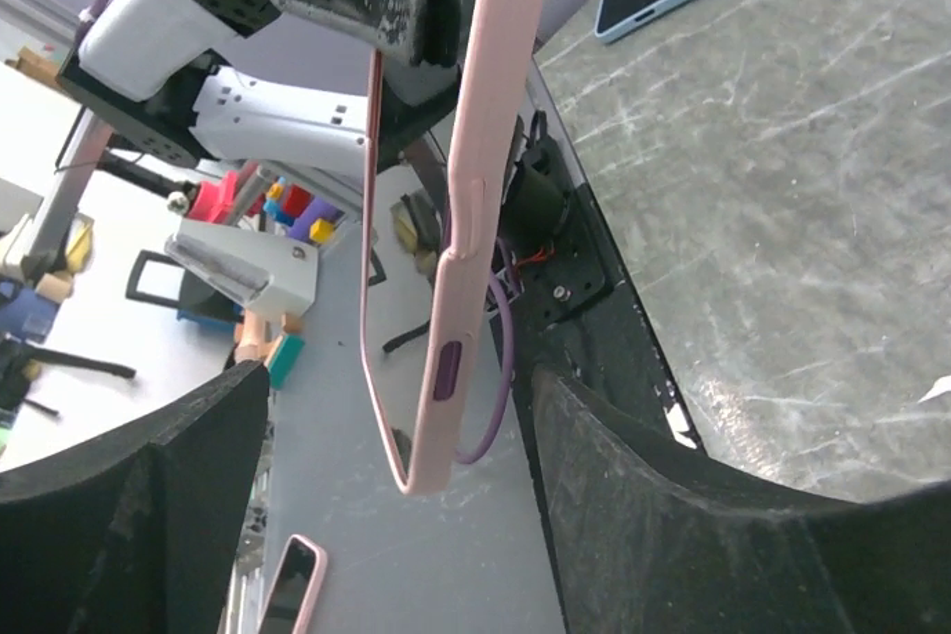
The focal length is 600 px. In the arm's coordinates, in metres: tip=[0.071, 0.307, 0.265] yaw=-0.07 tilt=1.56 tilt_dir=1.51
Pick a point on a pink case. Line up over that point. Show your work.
Pink case: at (474, 178)
Where the gripper would land: (815, 566)
Error right in the image ≈ 0.048 m (as if seen from straight overhead; perspective puts the point's pixel left of the landing spot)
Error up in the image ≈ 0.016 m
Image right, in the arm's axes = (cos(yaw), sin(yaw)) = (cos(-0.07), sin(-0.07)) = (0.998, -0.070)
Image up, in the arm's axes = (-sin(yaw), cos(yaw)) = (0.070, 0.998)
Move = error right · image right + error up · image up = 0.048 · (0.998, -0.070) + 0.016 · (0.070, 0.998) = (0.049, 0.013) m
Target = tip + move = (0.071, 0.307) + (0.049, 0.013) = (0.120, 0.320) m
Distance to move = √(0.049² + 0.013²) = 0.051 m
Lined up before the move (within 0.02 m)? 0.051 ≥ 0.02, so no
